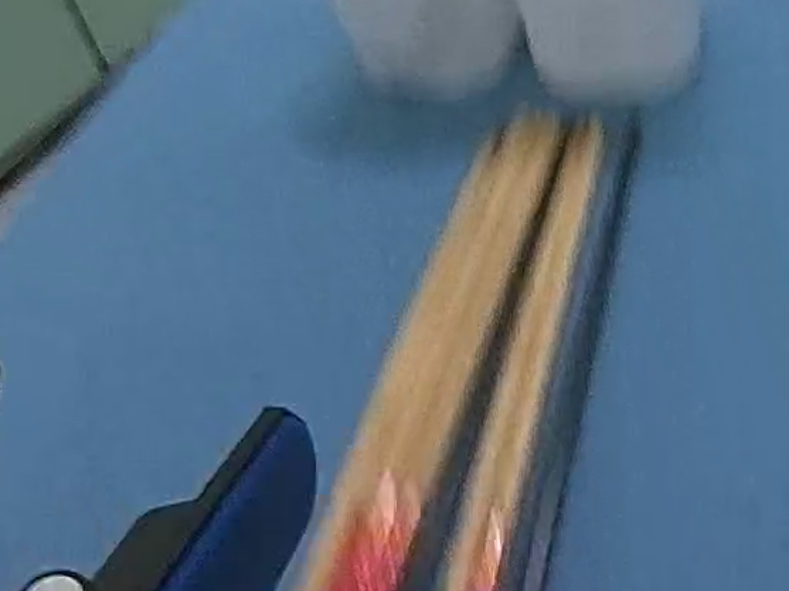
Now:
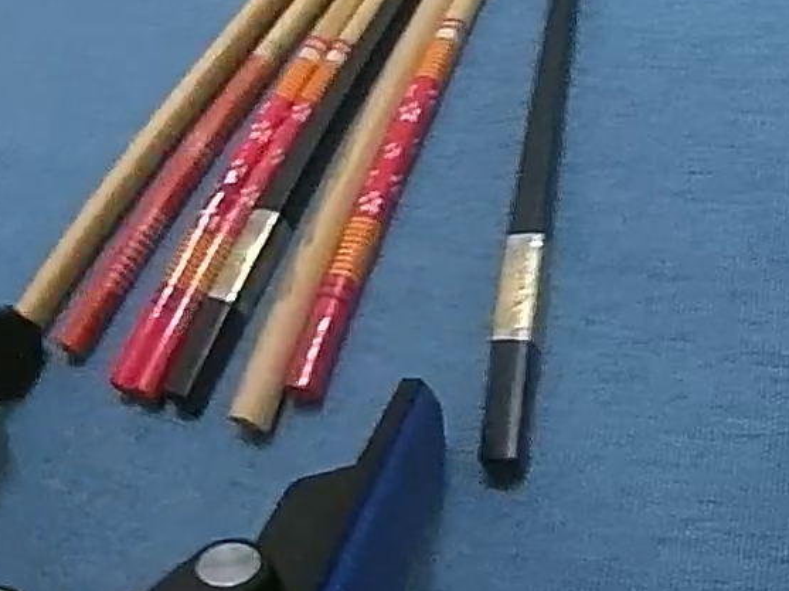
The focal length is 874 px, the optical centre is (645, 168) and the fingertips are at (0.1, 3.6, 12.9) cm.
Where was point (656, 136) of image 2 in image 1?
[701, 538]
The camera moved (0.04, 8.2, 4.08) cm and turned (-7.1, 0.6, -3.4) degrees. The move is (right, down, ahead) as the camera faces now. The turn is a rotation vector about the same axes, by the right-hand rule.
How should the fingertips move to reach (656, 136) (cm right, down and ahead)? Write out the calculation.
Same point in image 1: (701, 538)
Lens distortion: too large to triangulate
Depth by eye ≈ 16.1 cm
Right of the camera = (x - centre x) × depth / focal length = (656 - 645) × 16.1 / 874 = 0.2 cm
Down from the camera = (y - centre y) × depth / focal length = (136 - 168) × 16.1 / 874 = -0.6 cm
Offset = (right, down, depth) - fingertips = (0.2, -0.6, 16.1) - (0.1, 3.6, 12.9) = (0.1, -4.2, 3.2) cm
If I closed now, would that point be between the fingertips? no
